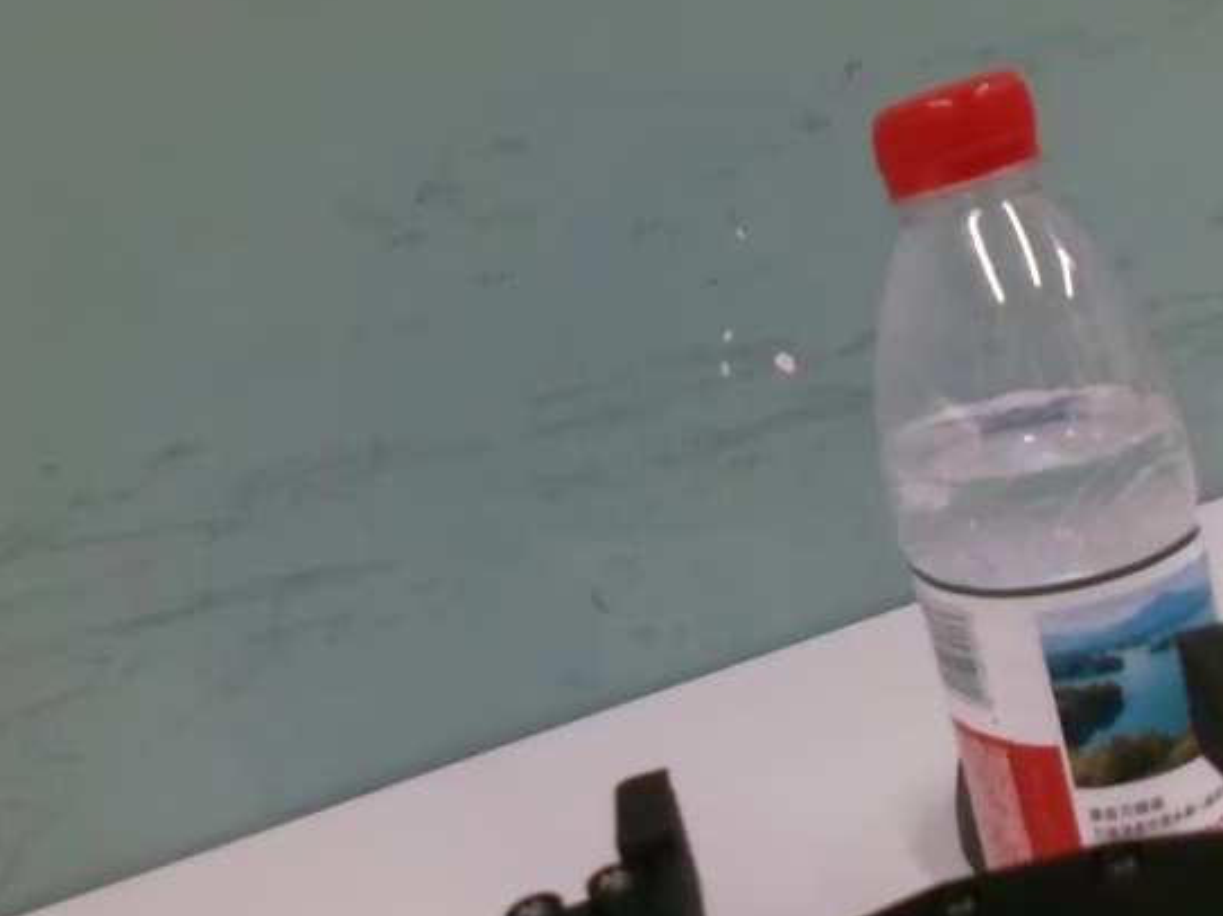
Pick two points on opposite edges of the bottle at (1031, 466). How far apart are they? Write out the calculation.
Physical size: about 6.2 cm
Edges: (892, 495), (1185, 434)
Size in the image = sqrt((1185 - 892)^2 + (495 - 434)^2) = 299 px
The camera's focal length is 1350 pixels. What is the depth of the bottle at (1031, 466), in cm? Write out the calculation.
Distance = focal length * physical size / size in the image = 1350 * 6.2 / 299 = 28.0 cm
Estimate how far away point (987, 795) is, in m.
0.31
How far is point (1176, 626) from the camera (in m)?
0.28
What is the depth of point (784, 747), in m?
0.52
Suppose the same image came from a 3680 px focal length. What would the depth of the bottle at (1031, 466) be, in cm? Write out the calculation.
Distance = focal length * physical size / size in the image = 3680 * 6.2 / 299 = 76.3 cm
